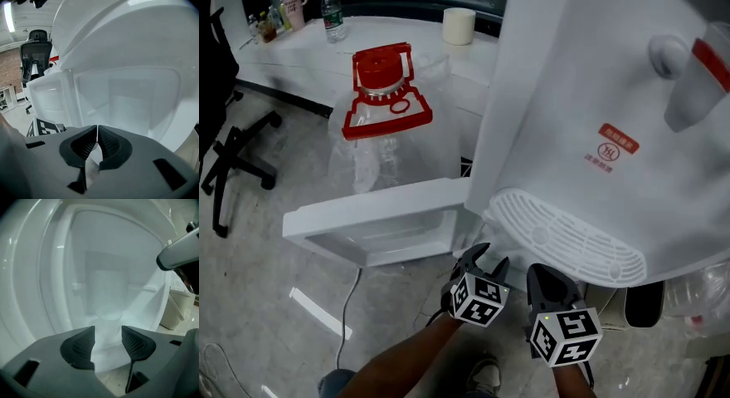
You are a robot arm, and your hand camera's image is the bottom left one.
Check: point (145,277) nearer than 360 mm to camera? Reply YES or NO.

YES

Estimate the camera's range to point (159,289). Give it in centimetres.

12.7 cm

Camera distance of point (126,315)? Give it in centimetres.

27.1 cm

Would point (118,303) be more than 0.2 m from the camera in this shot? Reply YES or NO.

YES

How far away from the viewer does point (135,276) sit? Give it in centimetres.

21.8 cm

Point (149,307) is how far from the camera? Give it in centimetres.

16.8 cm

